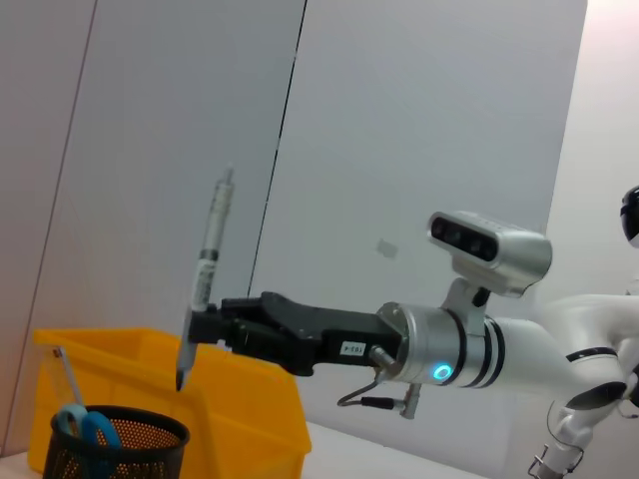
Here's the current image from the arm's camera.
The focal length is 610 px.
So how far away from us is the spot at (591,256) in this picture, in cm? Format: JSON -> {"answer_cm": 237.2}
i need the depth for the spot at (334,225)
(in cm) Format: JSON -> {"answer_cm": 89.3}
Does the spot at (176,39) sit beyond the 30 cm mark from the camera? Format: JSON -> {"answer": true}
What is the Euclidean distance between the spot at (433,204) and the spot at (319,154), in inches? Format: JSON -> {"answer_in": 7.4}
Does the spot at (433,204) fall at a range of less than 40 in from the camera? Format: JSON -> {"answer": true}
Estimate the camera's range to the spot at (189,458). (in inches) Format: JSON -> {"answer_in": 17.5}
